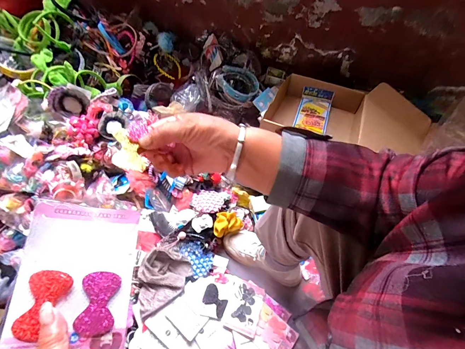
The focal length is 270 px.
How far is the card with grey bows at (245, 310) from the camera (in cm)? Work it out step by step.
Opposite edges: (247, 281), (234, 330)
Actual size ≈ 13.4 cm
Size in pixels = √((247 − 234)² + (330 − 281)²) = 51 px
Depth = focal length × actual size ÷ size in pixels = 270 × 13.4 ÷ 51 = 70.9 cm
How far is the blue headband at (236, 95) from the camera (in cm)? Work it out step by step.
Opposite edges: (221, 68), (254, 97)
Actual size ≈ 16.5 cm
Size in pixels = √((254 − 221)² + (97 − 68)²) = 44 px
Depth = focal length × actual size ÷ size in pixels = 270 × 16.5 ÷ 44 = 101.2 cm
